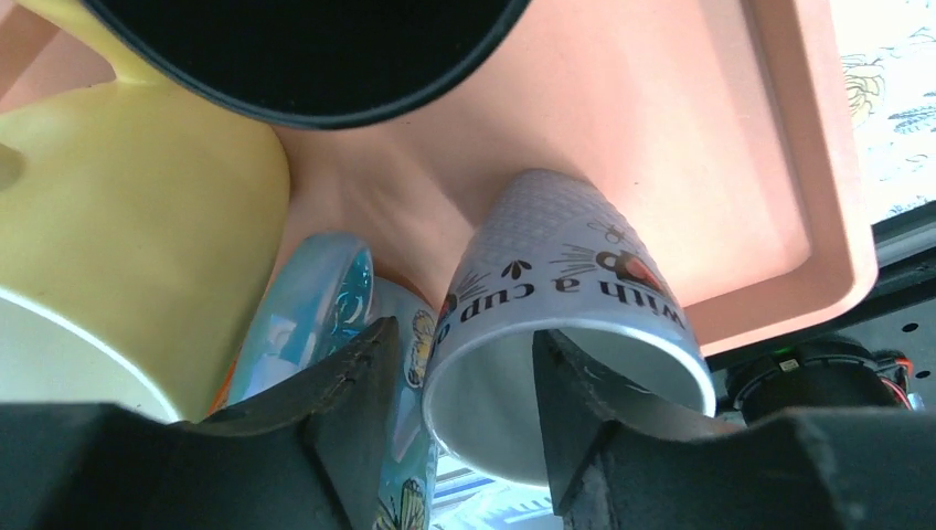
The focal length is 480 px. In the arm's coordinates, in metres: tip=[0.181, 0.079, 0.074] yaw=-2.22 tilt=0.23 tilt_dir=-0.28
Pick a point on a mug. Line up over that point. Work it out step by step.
Mug: pixel (556, 271)
Where the gripper would land: (463, 329)
Offset right in the image ≈ 0.023 m
Offset up in the image ≈ 0.040 m
Image right, in the arm's axes = (cos(yaw), sin(yaw)) = (cos(-2.22), sin(-2.22)) = (-0.605, -0.797)
Image up, in the arm's axes = (-sin(yaw), cos(yaw)) = (0.797, -0.605)
Move = offset right × image right + offset up × image up = 0.023 × (-0.605, -0.797) + 0.040 × (0.797, -0.605) = (0.018, -0.043) m
New position = tip + move = (0.181, 0.079) + (0.018, -0.043) = (0.199, 0.036) m
Distance to move = √(0.018² + (-0.043)²) = 0.047 m
Lined up before the move (within 0.02 m)? 0.047 ≥ 0.02, so no
